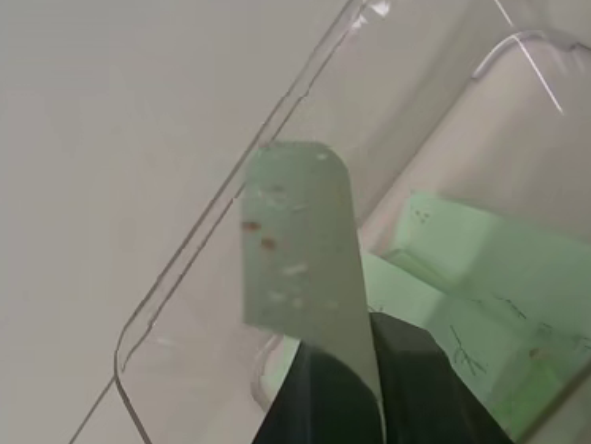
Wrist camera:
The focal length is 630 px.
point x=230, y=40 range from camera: 29 centimeters
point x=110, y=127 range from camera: 33 centimeters
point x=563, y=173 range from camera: 17 centimeters
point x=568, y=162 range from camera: 17 centimeters
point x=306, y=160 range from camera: 9 centimeters
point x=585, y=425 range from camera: 14 centimeters
